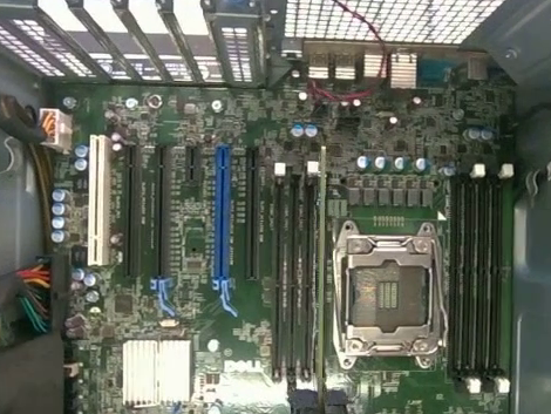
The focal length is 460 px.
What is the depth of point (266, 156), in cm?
32.1
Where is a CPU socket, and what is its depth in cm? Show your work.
Pixel: (388, 312)
Edge pixels: (389, 236), (389, 355)
Apparent size = 355 − 236 = 119 px
Physical size ≈ 8.3 cm
Distance = focal length × physical size ÷ apparent size = 460 × 8.3 ÷ 119 = 32.1 cm
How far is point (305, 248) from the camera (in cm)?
32.1
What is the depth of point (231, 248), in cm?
31.9
